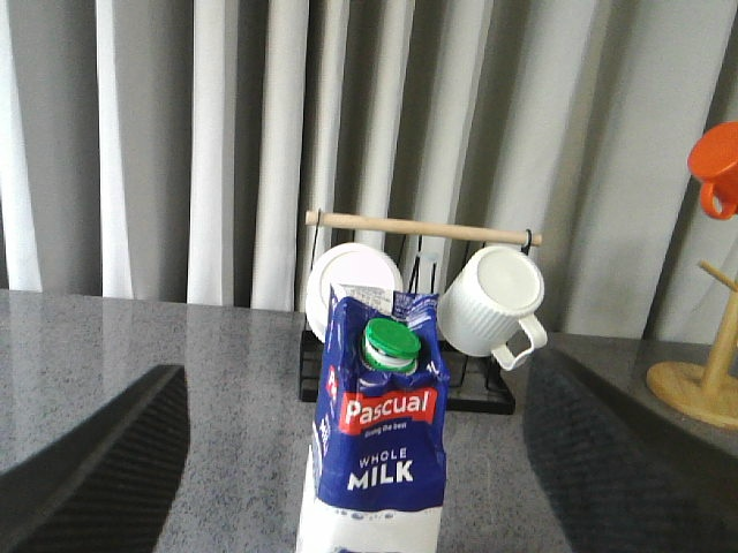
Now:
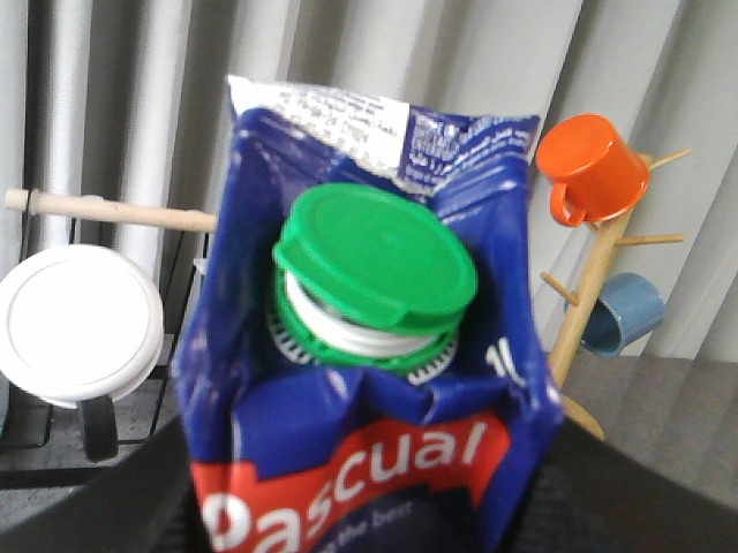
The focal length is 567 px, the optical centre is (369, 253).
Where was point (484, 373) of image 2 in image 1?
on the gripper
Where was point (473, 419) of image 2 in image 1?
on the gripper
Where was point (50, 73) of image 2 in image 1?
[316, 135]
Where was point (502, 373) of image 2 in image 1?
moved
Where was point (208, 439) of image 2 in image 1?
on the gripper
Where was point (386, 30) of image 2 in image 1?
[551, 71]
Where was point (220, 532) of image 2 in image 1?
moved
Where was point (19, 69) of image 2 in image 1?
[297, 135]
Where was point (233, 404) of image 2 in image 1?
on the gripper
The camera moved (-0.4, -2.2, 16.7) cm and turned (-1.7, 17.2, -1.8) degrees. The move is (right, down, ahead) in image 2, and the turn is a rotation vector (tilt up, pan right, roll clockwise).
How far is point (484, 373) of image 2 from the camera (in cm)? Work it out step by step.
In image 1: it moves with the camera, so can't triangulate
Estimated depth ~ 7.8 cm
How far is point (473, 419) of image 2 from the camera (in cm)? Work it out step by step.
In image 1: it moves with the camera, so can't triangulate
Estimated depth ~ 7.6 cm
